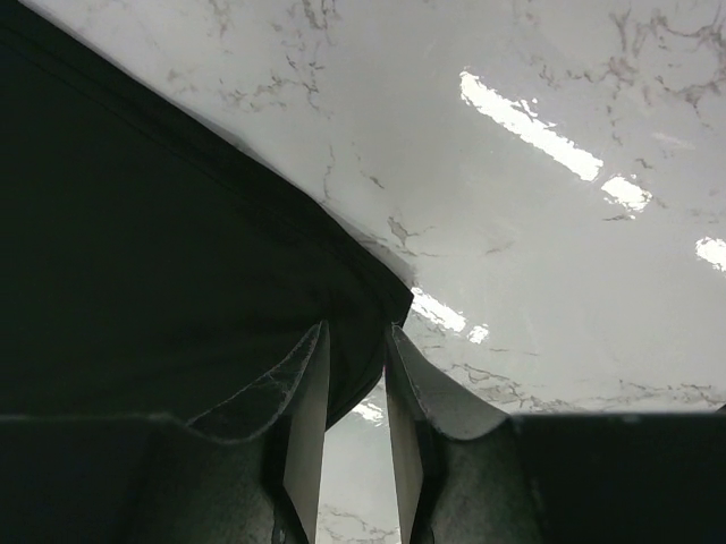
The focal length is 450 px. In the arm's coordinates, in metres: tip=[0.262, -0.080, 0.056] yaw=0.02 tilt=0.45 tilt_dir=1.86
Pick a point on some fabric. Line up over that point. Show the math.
Fabric: pixel (167, 266)
Spot straight below the gripper: (368, 280)
Gap right in the picture ≈ -0.089 m
Gap up in the picture ≈ 0.002 m
Picture right, in the arm's axes = (cos(yaw), sin(yaw)) = (cos(0.02), sin(0.02)) = (1.000, 0.020)
Picture up, in the arm's axes = (-sin(yaw), cos(yaw)) = (-0.020, 1.000)
Move = gap right × picture right + gap up × picture up = -0.089 × (1.000, 0.020) + 0.002 × (-0.020, 1.000) = (-0.089, 0.000) m
New position = tip + move = (0.262, -0.080) + (-0.089, 0.000) = (0.173, -0.080) m
Distance to move = √((-0.089)² + 0.000²) = 0.089 m
Lined up before the move (within 0.02 m)? 0.089 ≥ 0.02, so no
